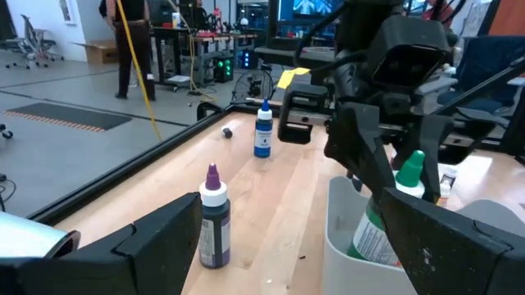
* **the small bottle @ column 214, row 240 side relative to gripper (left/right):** Left.
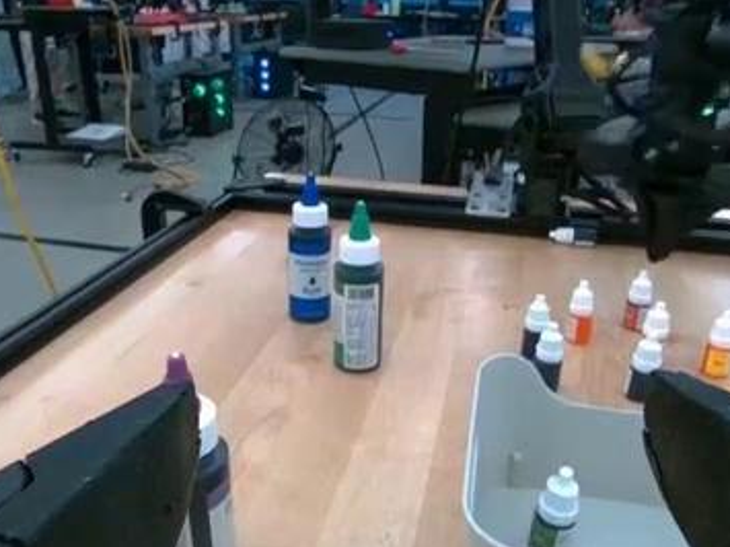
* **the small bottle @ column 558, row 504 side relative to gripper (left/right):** Right.
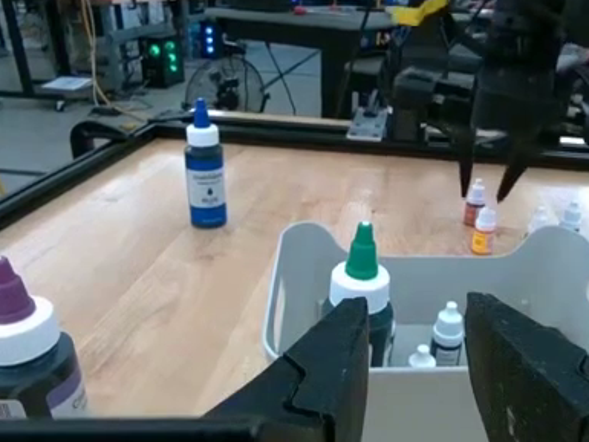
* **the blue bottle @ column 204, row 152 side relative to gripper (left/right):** Left.
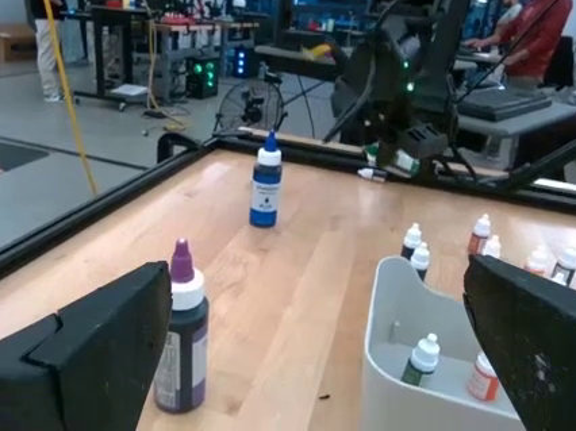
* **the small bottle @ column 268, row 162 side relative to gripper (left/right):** Left.
